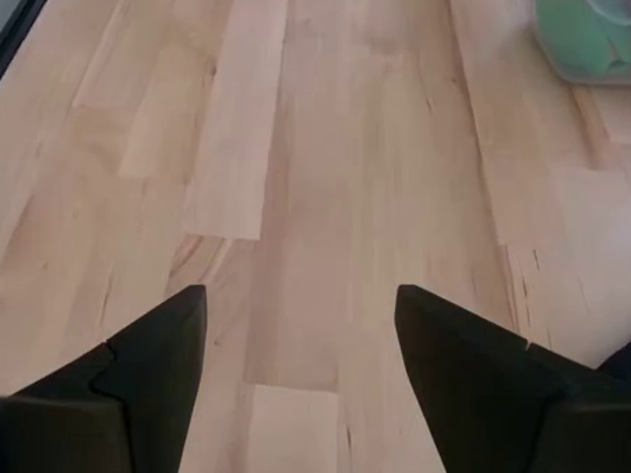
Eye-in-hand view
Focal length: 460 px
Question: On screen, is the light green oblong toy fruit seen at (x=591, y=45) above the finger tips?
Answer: yes

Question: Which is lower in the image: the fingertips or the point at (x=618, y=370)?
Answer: the point at (x=618, y=370)

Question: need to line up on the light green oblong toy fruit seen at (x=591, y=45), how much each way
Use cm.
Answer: right: 21.3 cm, up: 6.3 cm

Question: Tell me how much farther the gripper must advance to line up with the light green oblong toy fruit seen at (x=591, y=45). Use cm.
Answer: 23.8 cm

